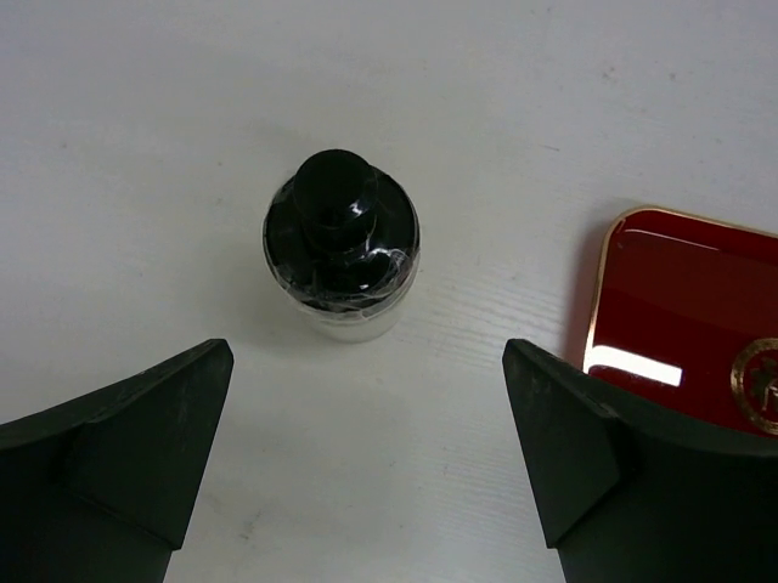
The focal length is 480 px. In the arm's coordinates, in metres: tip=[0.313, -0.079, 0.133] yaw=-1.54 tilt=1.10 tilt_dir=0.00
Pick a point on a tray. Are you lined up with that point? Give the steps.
Tray: pixel (693, 316)
Spot straight below the gripper: (360, 374)
Offset right in the image ≈ 0.196 m
Offset up in the image ≈ 0.033 m
Image right, in the arm's axes = (cos(yaw), sin(yaw)) = (cos(-1.54), sin(-1.54)) = (0.031, -1.000)
Image up, in the arm's axes = (-sin(yaw), cos(yaw)) = (1.000, 0.031)
Move = offset right × image right + offset up × image up = 0.196 × (0.031, -1.000) + 0.033 × (1.000, 0.031) = (0.039, -0.195) m
New position = tip + move = (0.313, -0.079) + (0.039, -0.195) = (0.352, -0.274) m
Length of the move = √(0.039² + (-0.195)²) = 0.199 m
Lined up (within 0.02 m)? 0.199 ≥ 0.02, so no
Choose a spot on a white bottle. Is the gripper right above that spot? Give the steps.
White bottle: pixel (343, 249)
Spot straight below the gripper: (360, 374)
Offset right in the image ≈ -0.007 m
Offset up in the image ≈ 0.034 m
Image right, in the arm's axes = (cos(yaw), sin(yaw)) = (cos(-1.54), sin(-1.54)) = (0.031, -1.000)
Image up, in the arm's axes = (-sin(yaw), cos(yaw)) = (1.000, 0.031)
Move = offset right × image right + offset up × image up = -0.007 × (0.031, -1.000) + 0.034 × (1.000, 0.031) = (0.034, 0.008) m
New position = tip + move = (0.313, -0.079) + (0.034, 0.008) = (0.347, -0.071) m
Length of the move = √(0.034² + 0.008²) = 0.035 m
Lined up (within 0.02 m)? 0.035 ≥ 0.02, so no
